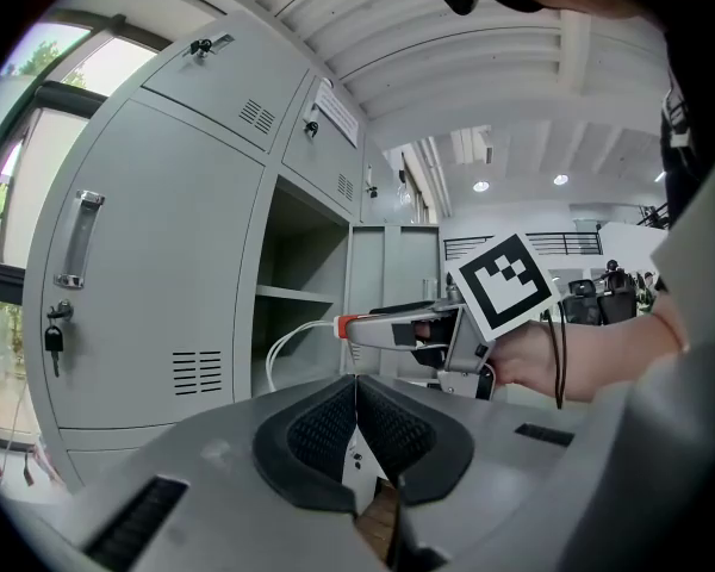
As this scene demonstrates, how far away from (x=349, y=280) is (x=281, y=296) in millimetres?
186

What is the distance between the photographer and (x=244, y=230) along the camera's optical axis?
24.6 cm

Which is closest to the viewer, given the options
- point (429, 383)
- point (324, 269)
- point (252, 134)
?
point (252, 134)

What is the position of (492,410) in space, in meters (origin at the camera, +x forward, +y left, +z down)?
(0.056, -0.057, 0.051)

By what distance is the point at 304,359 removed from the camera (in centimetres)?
54.7

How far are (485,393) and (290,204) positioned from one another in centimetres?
48.3

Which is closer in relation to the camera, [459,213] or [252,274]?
[252,274]

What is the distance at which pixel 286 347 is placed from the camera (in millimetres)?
599

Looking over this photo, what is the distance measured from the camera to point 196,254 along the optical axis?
18.5 centimetres

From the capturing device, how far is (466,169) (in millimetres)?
4436

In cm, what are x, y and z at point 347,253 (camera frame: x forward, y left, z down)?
(48.2, 2.7, -8.9)

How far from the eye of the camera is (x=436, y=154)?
3.95 m

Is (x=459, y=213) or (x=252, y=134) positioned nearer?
(x=252, y=134)

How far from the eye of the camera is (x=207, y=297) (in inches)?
7.83

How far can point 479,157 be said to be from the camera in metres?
4.00

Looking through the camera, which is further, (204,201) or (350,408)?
(204,201)

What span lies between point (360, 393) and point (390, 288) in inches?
14.48

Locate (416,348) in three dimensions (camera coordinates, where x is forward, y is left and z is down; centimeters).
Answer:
(15.4, -5.4, 5.7)

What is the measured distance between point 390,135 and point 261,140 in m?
1.61

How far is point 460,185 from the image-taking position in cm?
516.5

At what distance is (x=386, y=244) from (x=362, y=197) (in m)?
0.21

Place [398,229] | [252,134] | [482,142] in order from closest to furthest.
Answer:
1. [252,134]
2. [398,229]
3. [482,142]

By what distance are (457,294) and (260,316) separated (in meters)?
0.71
